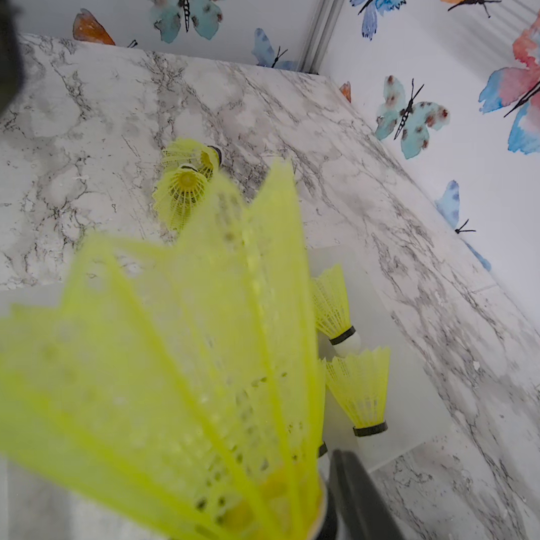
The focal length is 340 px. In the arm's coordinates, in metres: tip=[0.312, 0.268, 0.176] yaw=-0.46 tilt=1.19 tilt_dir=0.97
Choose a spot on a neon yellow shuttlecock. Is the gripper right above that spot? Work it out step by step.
Neon yellow shuttlecock: pixel (357, 379)
Where the gripper would land: (279, 475)
Error right in the picture ~ 0.103 m
Error up in the picture ~ 0.094 m
Picture right, in the arm's axes = (cos(yaw), sin(yaw)) = (cos(-0.46), sin(-0.46)) = (0.896, -0.444)
Picture up, in the arm's axes = (-sin(yaw), cos(yaw)) = (0.444, 0.896)
Move = error right * picture right + error up * picture up = 0.103 * (0.896, -0.444) + 0.094 * (0.444, 0.896) = (0.134, 0.038) m
Target = tip + move = (0.312, 0.268) + (0.134, 0.038) = (0.446, 0.306) m
Length of the move = sqrt(0.134**2 + 0.038**2) = 0.139 m
Lined up (within 0.02 m)? 0.139 >= 0.02, so no
